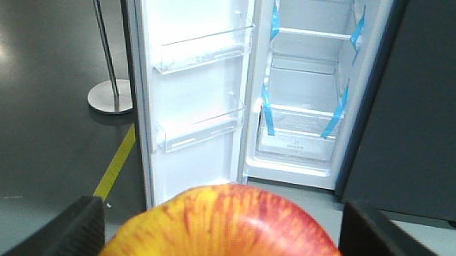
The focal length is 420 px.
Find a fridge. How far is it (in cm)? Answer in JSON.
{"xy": [261, 33], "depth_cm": 127.1}
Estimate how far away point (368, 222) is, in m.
0.102
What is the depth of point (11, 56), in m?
2.412
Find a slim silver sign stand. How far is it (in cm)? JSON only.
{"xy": [108, 97], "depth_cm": 208.1}
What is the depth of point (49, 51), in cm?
247.0
